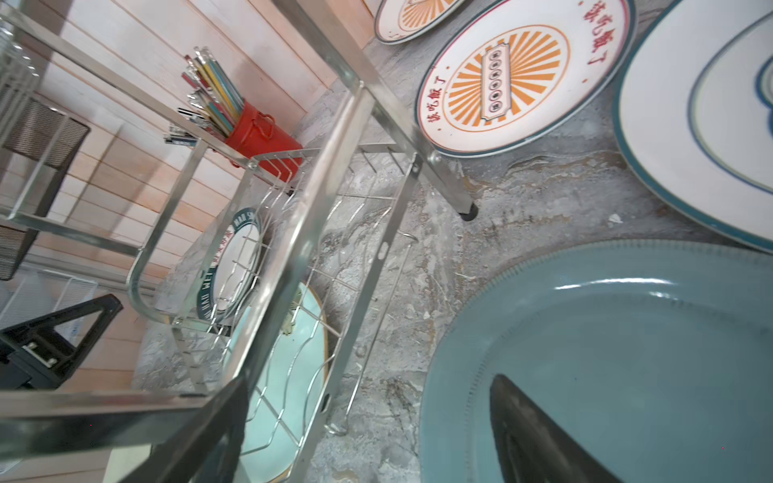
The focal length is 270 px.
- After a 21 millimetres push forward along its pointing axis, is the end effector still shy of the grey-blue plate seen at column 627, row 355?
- yes
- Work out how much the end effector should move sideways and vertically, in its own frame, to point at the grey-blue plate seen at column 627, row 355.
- right: 138 millimetres and down: 28 millimetres
